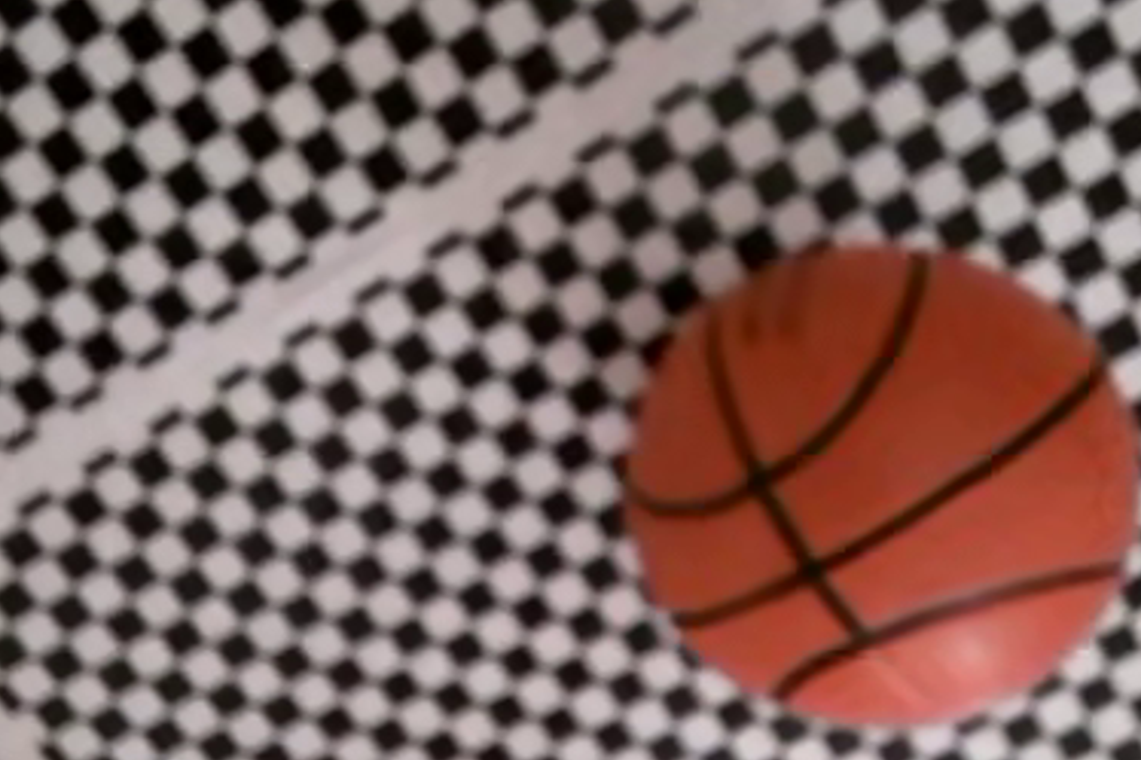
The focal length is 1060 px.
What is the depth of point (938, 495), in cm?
11.6
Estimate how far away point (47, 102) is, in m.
0.165
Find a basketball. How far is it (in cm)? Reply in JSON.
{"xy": [889, 480], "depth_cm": 11.7}
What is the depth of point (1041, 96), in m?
0.160
